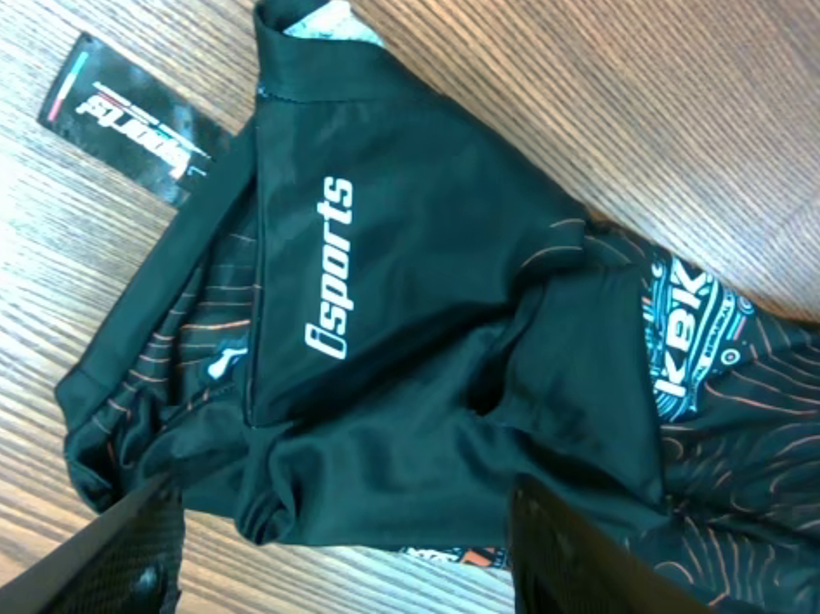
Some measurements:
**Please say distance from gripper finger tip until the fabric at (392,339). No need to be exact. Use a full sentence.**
The separation between the fingertips and the fabric at (392,339) measures 0.11 m.

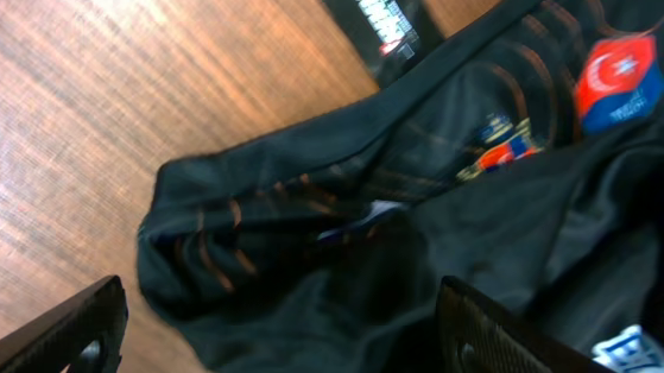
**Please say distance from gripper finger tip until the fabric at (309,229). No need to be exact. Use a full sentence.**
The separation between the fingertips and the fabric at (309,229) measures 0.04 m.

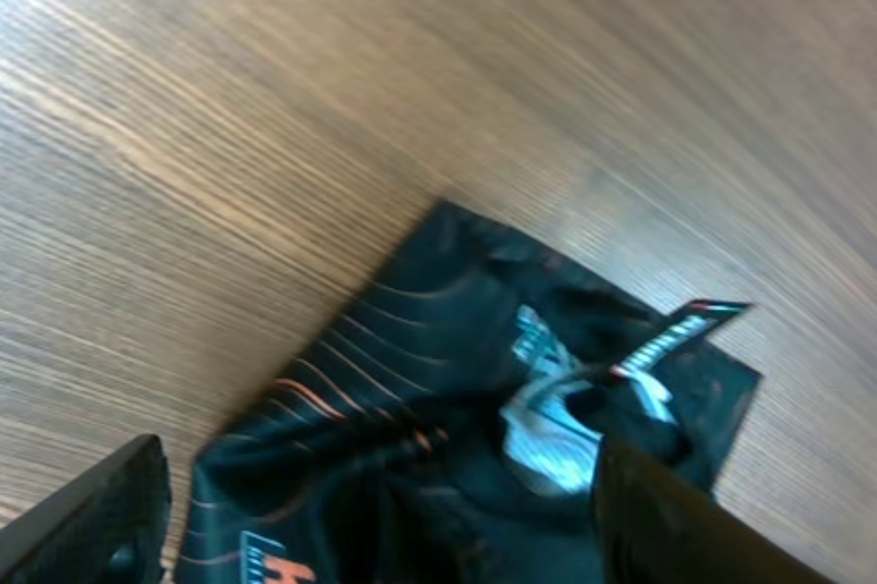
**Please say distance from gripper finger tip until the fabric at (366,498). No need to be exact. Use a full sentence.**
The separation between the fingertips and the fabric at (366,498) measures 0.18 m.

